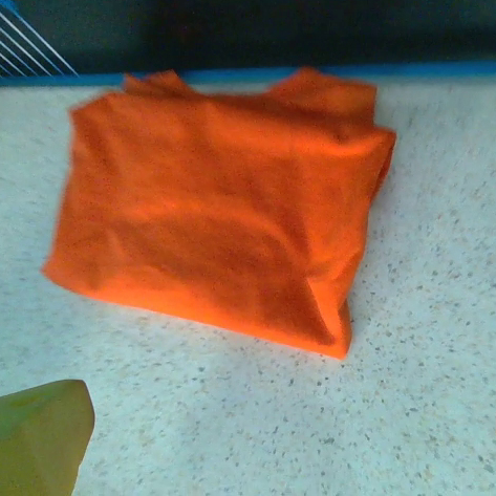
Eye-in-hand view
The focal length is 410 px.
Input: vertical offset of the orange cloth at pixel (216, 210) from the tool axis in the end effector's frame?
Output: 4.3 centimetres down
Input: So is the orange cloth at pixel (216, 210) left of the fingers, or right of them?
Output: Left
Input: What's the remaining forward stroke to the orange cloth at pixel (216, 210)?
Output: About 23.2 centimetres
